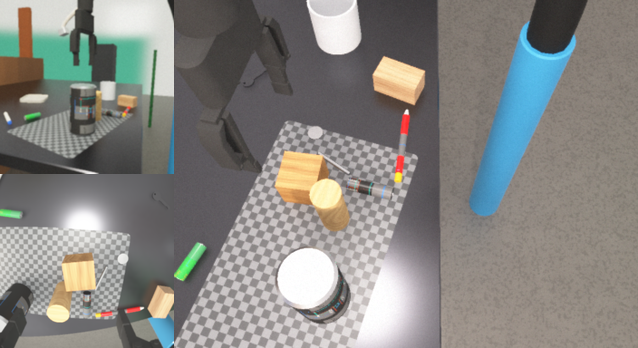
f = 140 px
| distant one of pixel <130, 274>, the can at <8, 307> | Pixel <130, 274> |
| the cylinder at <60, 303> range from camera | 8.7 in |
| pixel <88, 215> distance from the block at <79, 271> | 4.2 in |
